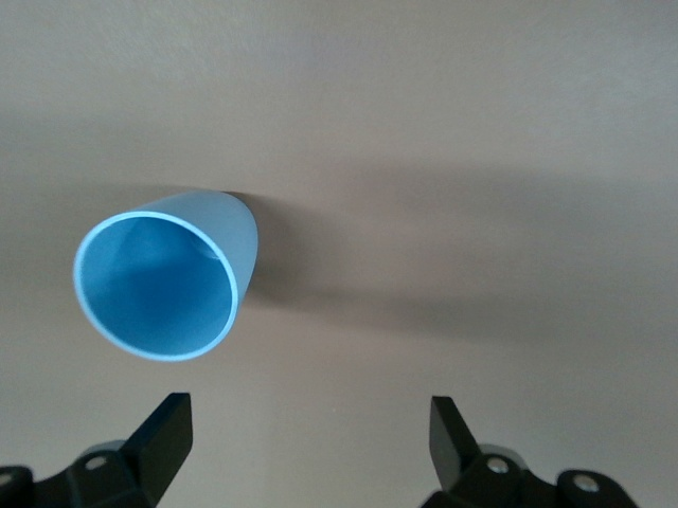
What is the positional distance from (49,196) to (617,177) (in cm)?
39.5

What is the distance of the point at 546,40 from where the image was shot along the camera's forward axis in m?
0.251

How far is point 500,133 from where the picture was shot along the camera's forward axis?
0.270 m

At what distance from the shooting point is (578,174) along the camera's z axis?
0.279 m

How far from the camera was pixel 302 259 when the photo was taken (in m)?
0.301

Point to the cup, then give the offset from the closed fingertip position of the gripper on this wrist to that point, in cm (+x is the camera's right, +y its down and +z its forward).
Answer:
(170, 282), offset (-9.8, -4.3, 9.5)

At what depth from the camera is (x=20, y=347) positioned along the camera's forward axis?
32.8 centimetres

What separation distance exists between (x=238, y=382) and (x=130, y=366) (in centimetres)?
8.9

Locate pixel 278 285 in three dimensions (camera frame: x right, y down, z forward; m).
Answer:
(-0.048, 0.022, 0.308)

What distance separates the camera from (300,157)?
27.5 centimetres

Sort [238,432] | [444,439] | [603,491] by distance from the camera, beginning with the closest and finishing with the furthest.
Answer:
[603,491] < [444,439] < [238,432]

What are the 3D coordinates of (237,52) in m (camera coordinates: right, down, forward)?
(-0.065, -0.127, 0.254)

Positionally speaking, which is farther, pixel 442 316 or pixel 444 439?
pixel 442 316

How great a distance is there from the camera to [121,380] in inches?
13.33

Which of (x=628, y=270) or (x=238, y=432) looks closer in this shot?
(x=628, y=270)

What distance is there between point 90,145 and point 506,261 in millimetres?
302

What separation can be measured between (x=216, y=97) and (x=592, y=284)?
30.0cm

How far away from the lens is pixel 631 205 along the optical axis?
286 millimetres
